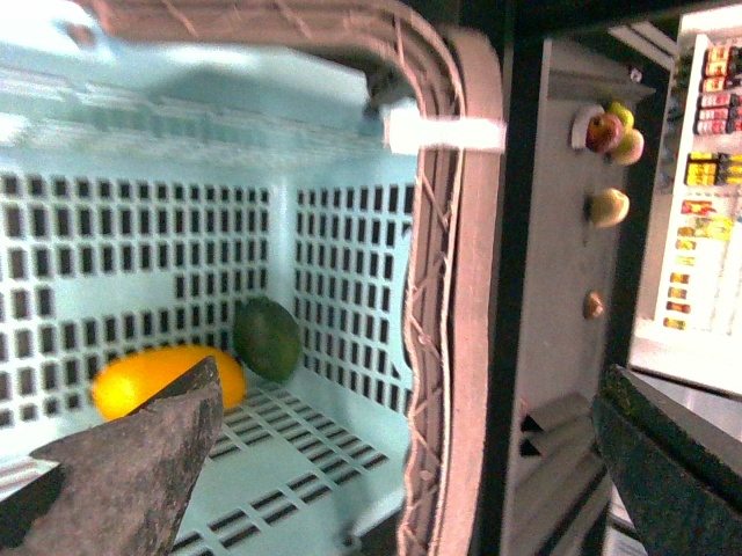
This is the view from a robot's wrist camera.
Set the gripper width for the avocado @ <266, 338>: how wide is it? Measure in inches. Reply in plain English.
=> The real width of the avocado @ <266, 338> is roughly 2.4 in.
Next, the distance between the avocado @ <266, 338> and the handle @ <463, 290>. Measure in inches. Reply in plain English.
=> distance from the avocado @ <266, 338> to the handle @ <463, 290> is roughly 11.5 in
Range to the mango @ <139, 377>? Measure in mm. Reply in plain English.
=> The camera sees the mango @ <139, 377> at a depth of 345 mm.
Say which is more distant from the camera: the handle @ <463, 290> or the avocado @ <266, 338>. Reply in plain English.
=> In this photo, of the handle @ <463, 290> and the avocado @ <266, 338>, the more distant one is the avocado.
